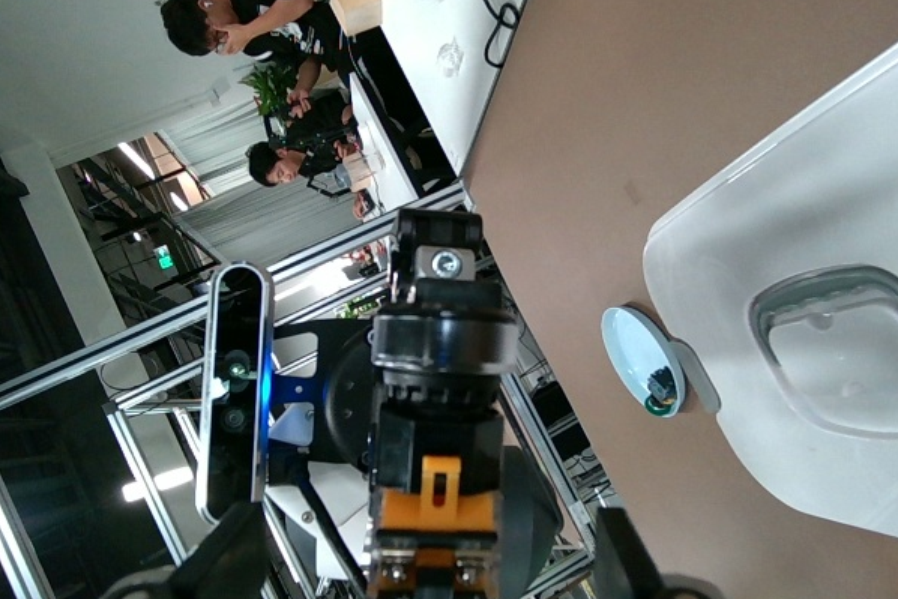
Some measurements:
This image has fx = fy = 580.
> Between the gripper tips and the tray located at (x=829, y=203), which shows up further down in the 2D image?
The gripper tips.
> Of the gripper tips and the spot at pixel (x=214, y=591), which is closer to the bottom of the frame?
The spot at pixel (x=214, y=591).
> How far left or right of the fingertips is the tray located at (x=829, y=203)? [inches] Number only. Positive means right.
7.0
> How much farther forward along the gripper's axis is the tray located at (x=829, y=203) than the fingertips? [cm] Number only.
11.6
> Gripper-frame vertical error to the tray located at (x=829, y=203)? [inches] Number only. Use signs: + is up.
3.8
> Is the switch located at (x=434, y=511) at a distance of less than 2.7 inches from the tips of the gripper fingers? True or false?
True.
